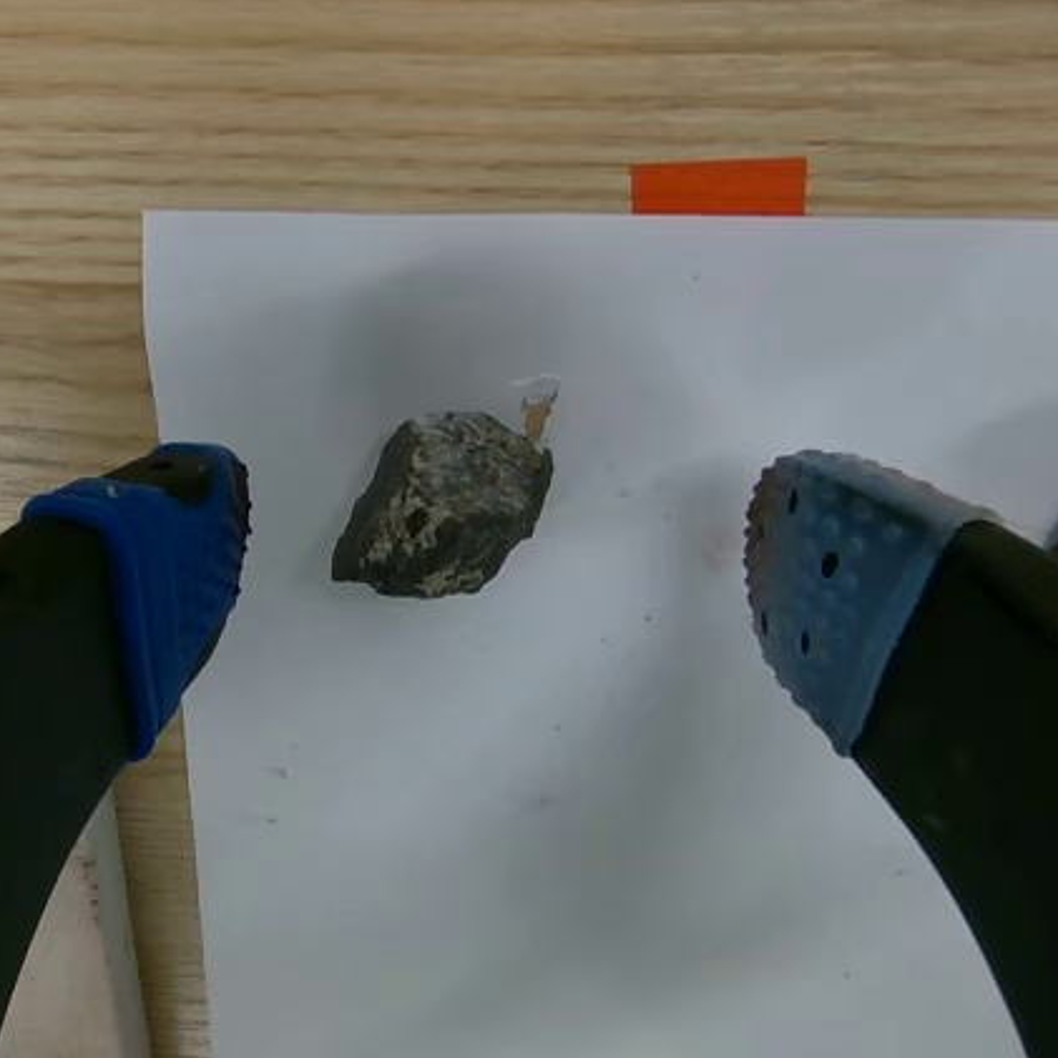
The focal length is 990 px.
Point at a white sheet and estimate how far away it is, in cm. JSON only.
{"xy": [534, 820], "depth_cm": 15.3}
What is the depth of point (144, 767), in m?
0.16
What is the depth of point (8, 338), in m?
0.13
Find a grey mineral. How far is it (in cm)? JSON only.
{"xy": [456, 496], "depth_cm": 11.4}
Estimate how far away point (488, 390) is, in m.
0.13
